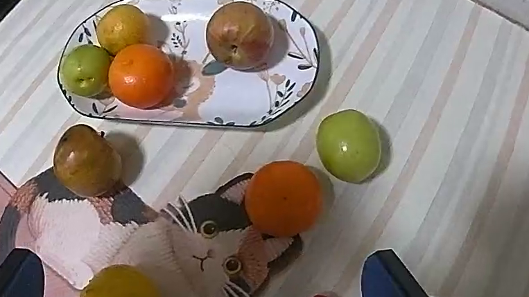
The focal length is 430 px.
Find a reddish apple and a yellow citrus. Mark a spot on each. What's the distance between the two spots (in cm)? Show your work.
Reddish apple: pixel (240, 35), depth ~ 38.6 cm
Yellow citrus: pixel (123, 28), depth ~ 42.6 cm
Offset across the image ~ 11.8 cm
Depth offset = 42.6 - 38.6 = 4.0 cm
Total distance = sqrt(offset across the image**2 + depth offset**2) = sqrt(11.8**2 + 4.0**2) = 12.5 cm
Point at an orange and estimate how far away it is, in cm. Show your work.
Location: (142, 75)
Edges: (108, 77), (176, 77)
Apparent size = 176 - 108 = 68 px
Real size ~ 6.6 cm
Depth = focal length * real size / apparent size = 430 * 6.6 / 68 = 41.7 cm
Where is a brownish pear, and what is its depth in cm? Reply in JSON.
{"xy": [88, 160], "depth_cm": 36.7}
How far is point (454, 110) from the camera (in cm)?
37.7
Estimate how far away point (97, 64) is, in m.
0.417
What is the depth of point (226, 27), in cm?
38.9
